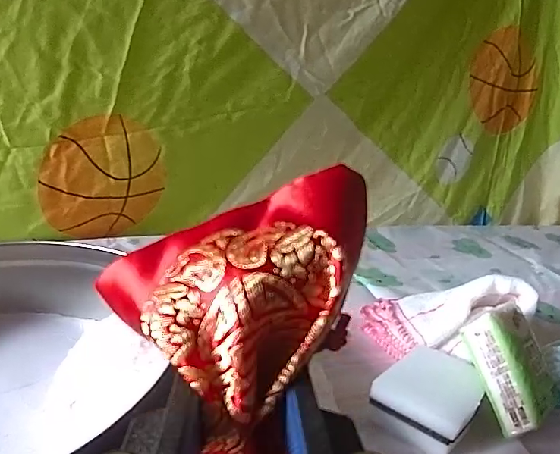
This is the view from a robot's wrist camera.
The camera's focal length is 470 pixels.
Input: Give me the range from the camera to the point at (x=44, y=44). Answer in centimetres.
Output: 41.2 cm
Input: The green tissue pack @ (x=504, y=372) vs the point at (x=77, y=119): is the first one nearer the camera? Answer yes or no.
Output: Yes
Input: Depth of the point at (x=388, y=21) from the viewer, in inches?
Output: 20.1 in
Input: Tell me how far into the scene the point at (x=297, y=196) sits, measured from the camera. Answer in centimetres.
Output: 13.0 cm
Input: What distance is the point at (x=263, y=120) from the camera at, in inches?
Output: 20.3 in
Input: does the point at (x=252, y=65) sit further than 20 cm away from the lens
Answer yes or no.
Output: Yes
